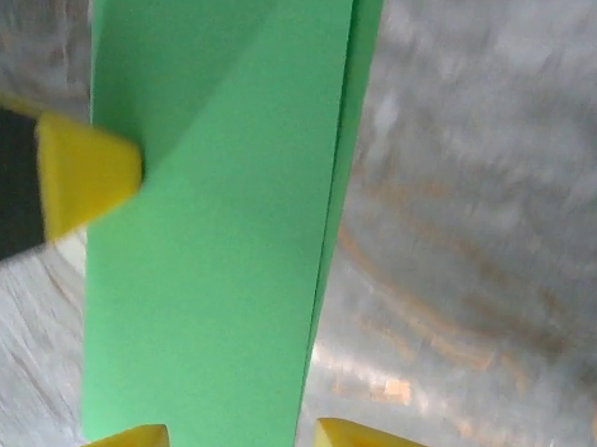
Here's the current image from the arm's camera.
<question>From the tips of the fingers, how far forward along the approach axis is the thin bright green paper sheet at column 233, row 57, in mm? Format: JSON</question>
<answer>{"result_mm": 80}</answer>
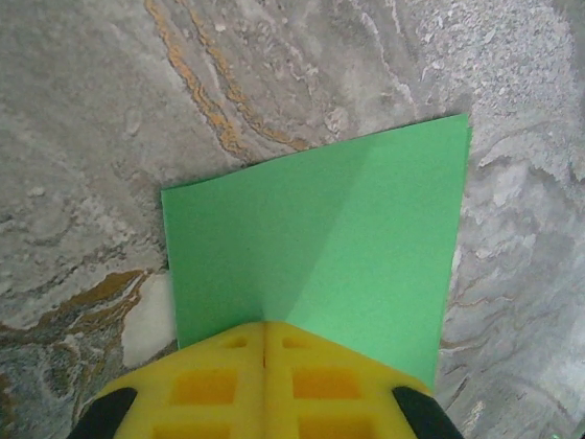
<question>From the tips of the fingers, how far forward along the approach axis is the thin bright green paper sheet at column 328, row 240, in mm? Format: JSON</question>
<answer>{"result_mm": 17}</answer>
